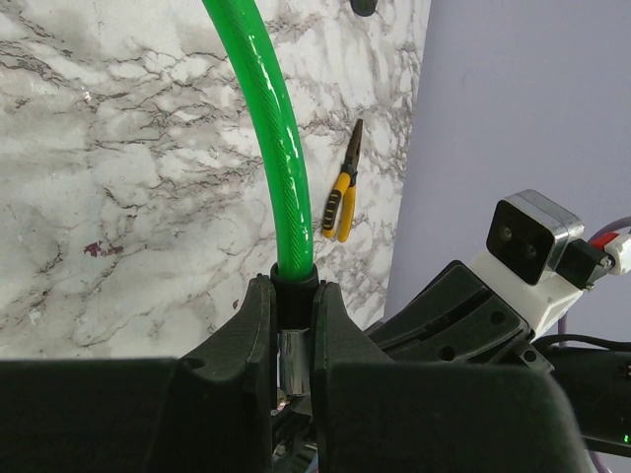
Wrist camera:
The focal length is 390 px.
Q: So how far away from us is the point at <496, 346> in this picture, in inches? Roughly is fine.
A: Around 8 inches.
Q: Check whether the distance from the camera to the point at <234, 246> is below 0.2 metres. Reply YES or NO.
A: NO
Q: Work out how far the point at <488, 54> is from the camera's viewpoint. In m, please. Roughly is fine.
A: It's 0.66 metres away.
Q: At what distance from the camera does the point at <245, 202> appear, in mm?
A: That's 345 millimetres.
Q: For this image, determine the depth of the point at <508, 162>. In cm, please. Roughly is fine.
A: Its depth is about 66 centimetres.
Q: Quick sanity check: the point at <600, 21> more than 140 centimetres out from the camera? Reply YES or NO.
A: NO
